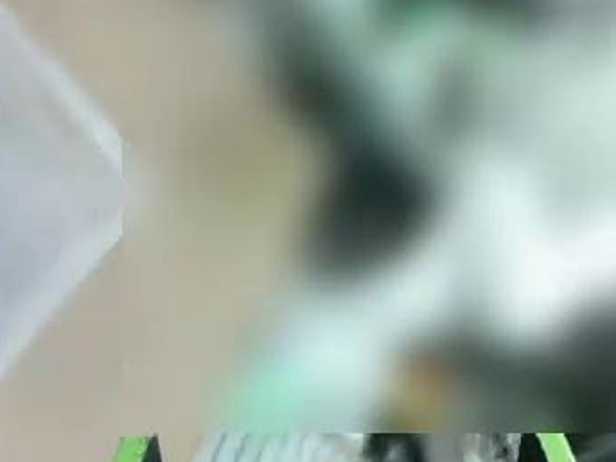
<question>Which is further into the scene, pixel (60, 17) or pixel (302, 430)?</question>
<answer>pixel (302, 430)</answer>
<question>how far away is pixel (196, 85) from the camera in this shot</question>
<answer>84.8 cm</answer>
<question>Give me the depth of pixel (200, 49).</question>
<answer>90.7 cm</answer>
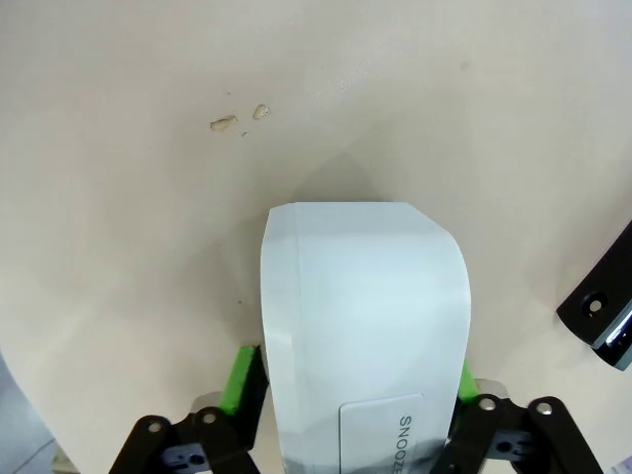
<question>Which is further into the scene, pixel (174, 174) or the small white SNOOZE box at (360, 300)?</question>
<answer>pixel (174, 174)</answer>
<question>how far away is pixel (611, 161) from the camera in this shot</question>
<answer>13.6 cm</answer>
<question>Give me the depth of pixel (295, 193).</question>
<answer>13.8 cm</answer>
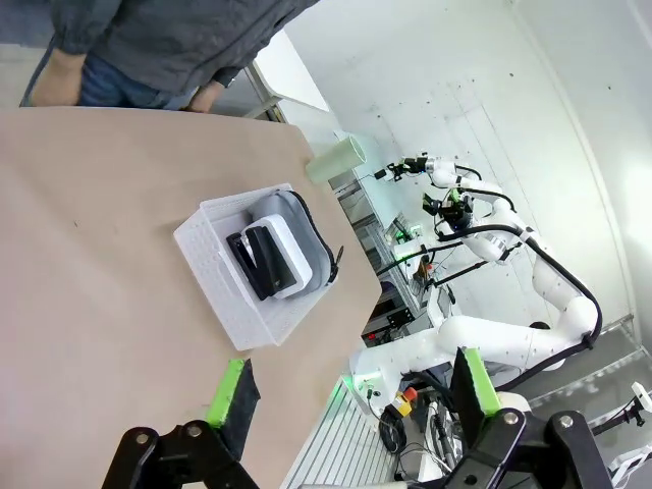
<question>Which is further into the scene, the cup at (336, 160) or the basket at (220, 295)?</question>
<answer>the cup</answer>
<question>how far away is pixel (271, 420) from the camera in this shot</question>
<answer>49.9 cm</answer>
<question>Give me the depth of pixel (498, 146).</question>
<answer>270.5 cm</answer>
